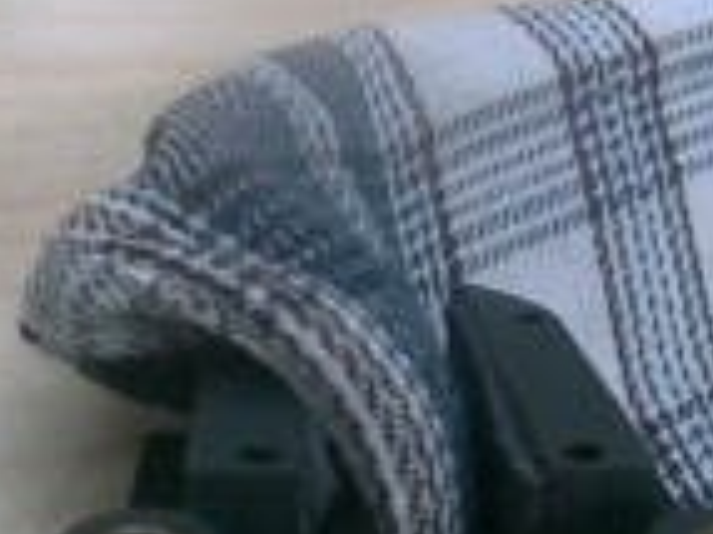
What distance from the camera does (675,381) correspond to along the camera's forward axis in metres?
0.122

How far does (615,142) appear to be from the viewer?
0.133m

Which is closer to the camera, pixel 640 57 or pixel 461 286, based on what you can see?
pixel 461 286

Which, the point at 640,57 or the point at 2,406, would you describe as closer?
the point at 2,406

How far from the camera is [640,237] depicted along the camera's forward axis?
0.130 m

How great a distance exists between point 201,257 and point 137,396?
0.052ft

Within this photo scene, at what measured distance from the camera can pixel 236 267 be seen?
0.279 feet

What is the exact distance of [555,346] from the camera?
9.2cm

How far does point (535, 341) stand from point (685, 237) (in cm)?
4.9

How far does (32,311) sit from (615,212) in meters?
0.068

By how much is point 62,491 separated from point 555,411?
49 millimetres

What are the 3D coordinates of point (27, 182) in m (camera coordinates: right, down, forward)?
(-0.037, -0.010, 0.120)

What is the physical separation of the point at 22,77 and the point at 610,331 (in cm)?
7.4

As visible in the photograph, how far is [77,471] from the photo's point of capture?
0.100 metres

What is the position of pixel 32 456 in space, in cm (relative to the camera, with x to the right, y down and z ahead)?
(-3.1, 1.8, 10.2)

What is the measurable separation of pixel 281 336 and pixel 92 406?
27 millimetres

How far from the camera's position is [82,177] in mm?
123

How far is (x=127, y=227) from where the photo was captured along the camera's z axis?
87 millimetres

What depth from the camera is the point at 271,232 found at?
0.089 m

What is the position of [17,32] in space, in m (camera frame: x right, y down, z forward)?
(-0.042, -0.029, 0.131)
